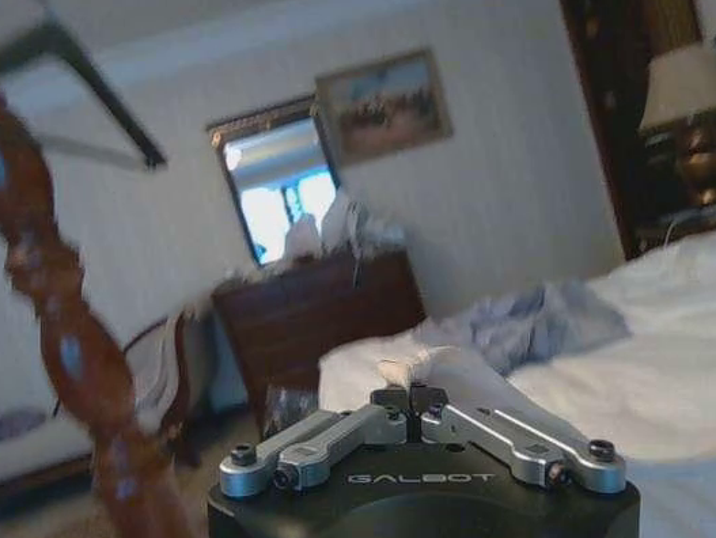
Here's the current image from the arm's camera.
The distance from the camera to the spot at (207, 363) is 3.29 metres.
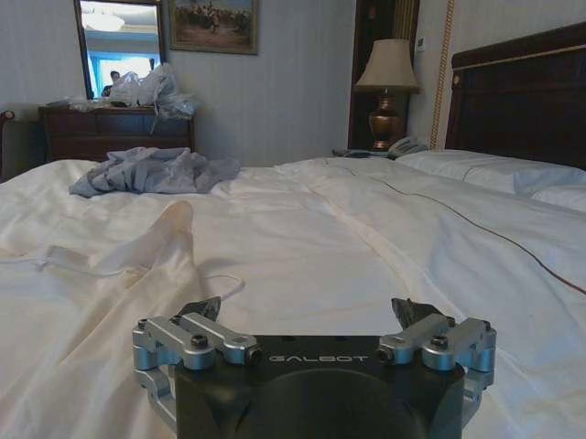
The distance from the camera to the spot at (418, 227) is 0.66 metres.
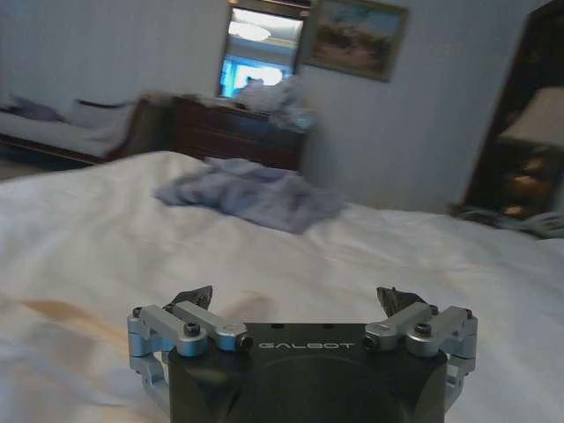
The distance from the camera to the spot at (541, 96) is 1.86 metres.
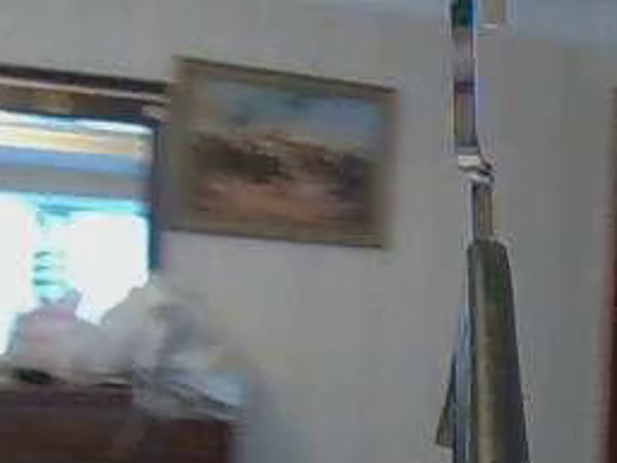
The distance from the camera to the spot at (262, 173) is 3.51 metres.
